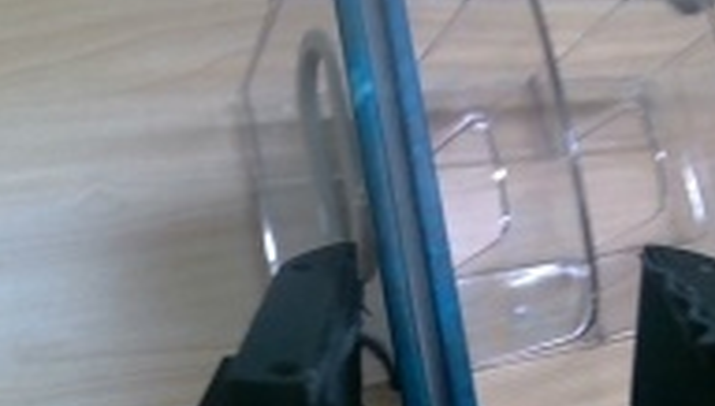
<question>The point at <627, 31> to the organizer @ <601, 147>, how far? Roughly is fine. Don't use digits.</question>
<answer>seven centimetres</answer>
<question>Pick the farther one: the point at <39, 329> or the organizer @ <601, 147>.</question>
<answer>the organizer @ <601, 147></answer>
<question>Can you tell how far the point at <80, 35> is from the camera? Roughly is fine. Don't use digits.</question>
<answer>thirty-seven centimetres</answer>
